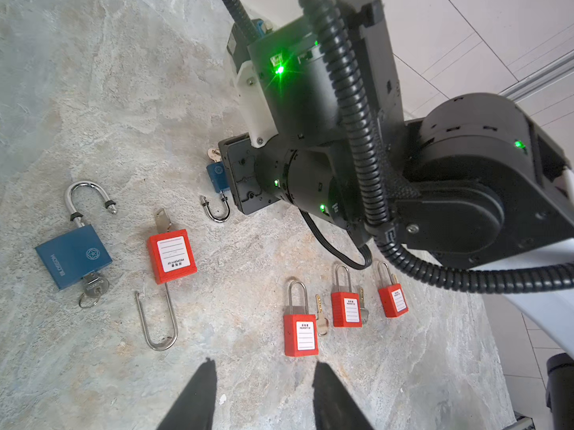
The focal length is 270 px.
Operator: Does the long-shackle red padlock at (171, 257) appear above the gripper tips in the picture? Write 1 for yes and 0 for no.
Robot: 1
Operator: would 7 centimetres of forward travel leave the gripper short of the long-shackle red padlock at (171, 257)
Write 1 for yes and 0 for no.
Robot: 1
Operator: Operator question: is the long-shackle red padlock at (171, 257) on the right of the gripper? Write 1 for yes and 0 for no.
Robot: 0
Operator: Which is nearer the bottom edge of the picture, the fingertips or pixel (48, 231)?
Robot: the fingertips
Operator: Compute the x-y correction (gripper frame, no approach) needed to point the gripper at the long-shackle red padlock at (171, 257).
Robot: 9.1 centimetres to the left, 6.3 centimetres down
